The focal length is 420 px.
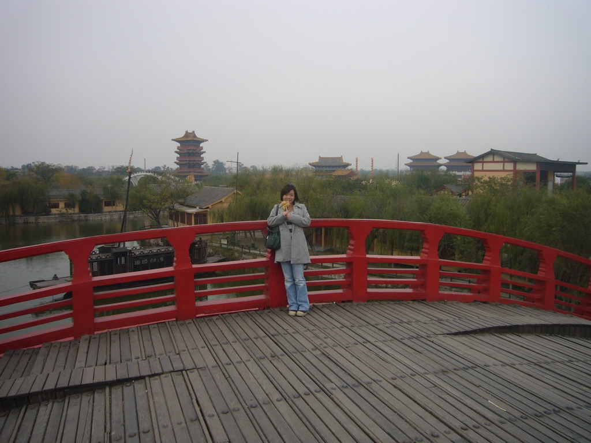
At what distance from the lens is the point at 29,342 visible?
3.32 metres

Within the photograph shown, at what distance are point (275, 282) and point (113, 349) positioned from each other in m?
1.68

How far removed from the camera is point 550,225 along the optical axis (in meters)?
16.7

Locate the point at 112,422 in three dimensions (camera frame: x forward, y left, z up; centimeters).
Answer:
(229, 100, -110)

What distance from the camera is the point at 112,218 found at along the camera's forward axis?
162 feet

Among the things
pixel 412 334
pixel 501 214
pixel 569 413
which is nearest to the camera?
pixel 569 413

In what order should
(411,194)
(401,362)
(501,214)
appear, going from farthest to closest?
(411,194), (501,214), (401,362)

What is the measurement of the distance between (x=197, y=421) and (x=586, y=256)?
1812 centimetres

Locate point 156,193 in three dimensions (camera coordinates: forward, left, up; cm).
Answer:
(4138, 1379, 277)

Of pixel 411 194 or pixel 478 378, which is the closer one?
pixel 478 378

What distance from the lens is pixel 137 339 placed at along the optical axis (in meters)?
3.44

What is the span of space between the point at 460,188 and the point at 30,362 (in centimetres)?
3934

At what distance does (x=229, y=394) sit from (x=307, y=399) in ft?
1.60

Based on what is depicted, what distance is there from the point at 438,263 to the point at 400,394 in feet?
8.63

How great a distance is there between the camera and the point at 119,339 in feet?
11.3

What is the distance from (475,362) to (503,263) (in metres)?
19.0

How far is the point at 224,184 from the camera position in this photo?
6222 cm

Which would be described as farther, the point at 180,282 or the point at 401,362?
the point at 180,282

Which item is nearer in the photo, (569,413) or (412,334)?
(569,413)

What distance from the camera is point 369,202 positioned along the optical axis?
2694 cm

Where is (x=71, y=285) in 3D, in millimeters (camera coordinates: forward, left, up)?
(3439, 1839, -529)

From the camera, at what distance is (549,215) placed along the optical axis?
55.5ft

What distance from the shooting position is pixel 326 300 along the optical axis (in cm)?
464
